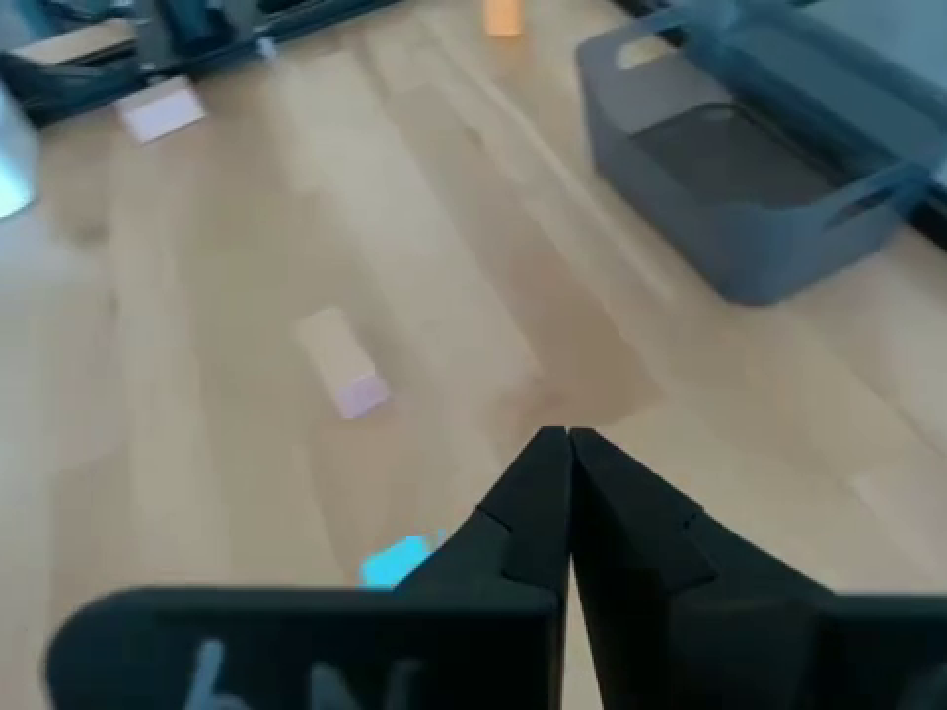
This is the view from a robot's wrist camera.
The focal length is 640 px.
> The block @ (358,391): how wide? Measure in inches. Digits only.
1.2
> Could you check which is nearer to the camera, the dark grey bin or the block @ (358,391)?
block
